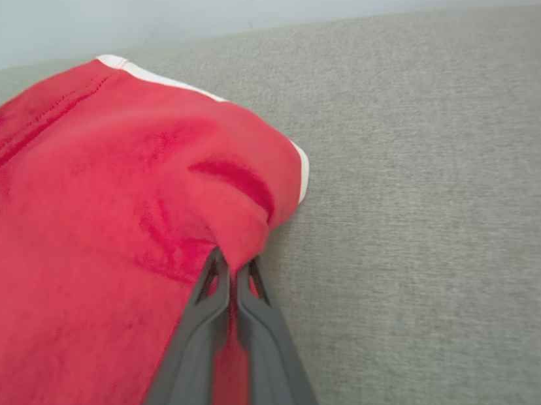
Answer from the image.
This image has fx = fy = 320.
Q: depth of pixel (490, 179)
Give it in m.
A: approximately 0.156 m
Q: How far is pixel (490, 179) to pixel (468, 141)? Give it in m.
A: approximately 0.023 m
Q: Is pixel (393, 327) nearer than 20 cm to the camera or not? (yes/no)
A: yes
